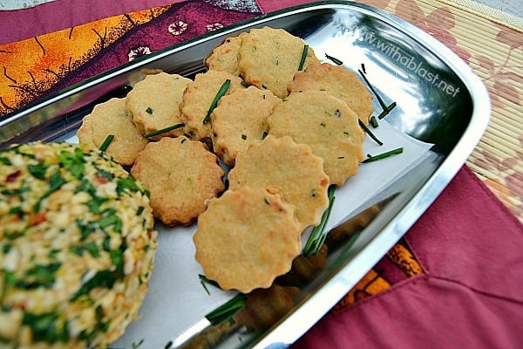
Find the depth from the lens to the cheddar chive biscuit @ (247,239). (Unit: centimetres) 32.5 centimetres
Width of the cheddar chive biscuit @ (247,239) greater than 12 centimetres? No
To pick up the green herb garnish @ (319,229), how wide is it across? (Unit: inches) 0.3 inches
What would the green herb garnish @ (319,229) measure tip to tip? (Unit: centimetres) 3.5 centimetres
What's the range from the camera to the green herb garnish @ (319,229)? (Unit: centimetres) 35.0 centimetres
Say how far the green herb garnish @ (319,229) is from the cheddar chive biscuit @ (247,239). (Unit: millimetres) 43 millimetres
